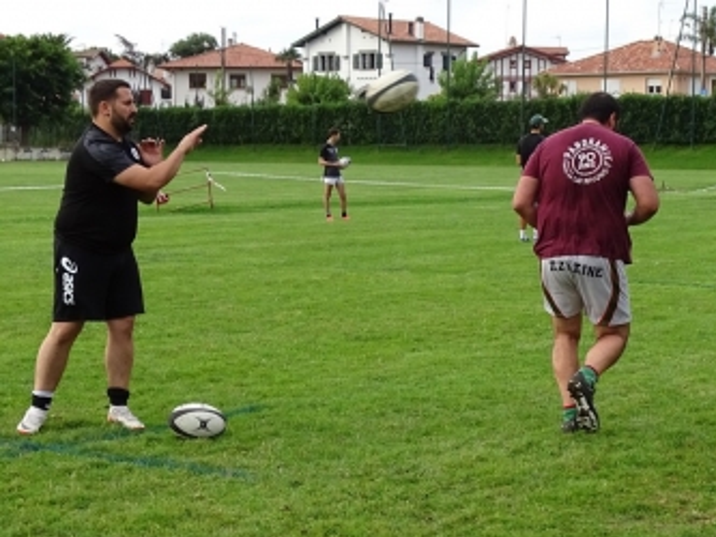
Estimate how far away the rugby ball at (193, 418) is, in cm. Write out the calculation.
Endpoints: (168, 420), (226, 420)
Actual span ≈ 33.3 cm
Span in pixels = 226 - 168 = 58 px
Focal length ≈ 1360 px
Depth = focal length × actual span / span in pixels = 1360 × 33.3 / 58 = 780.8 cm
